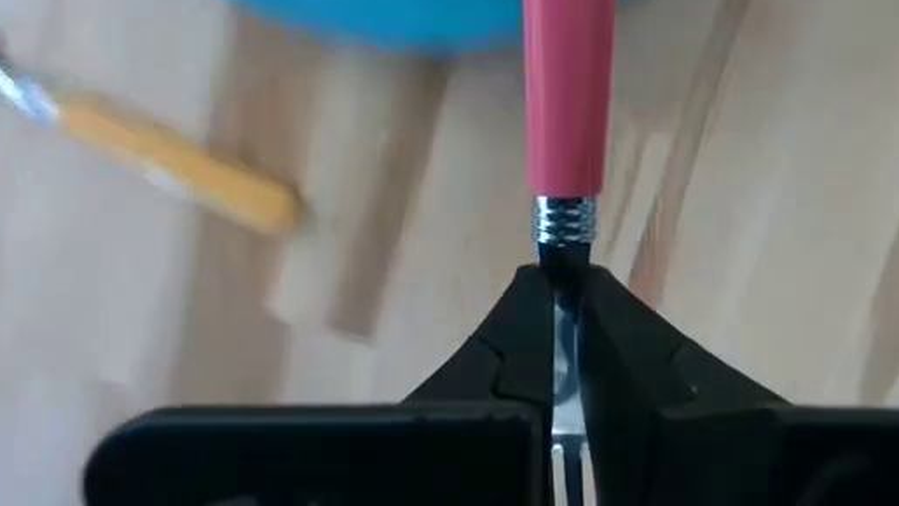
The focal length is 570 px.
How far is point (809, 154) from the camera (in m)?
0.219
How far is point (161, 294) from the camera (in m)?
0.225
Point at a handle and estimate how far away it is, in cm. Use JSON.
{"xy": [568, 53], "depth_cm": 8.5}
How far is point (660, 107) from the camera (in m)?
0.219
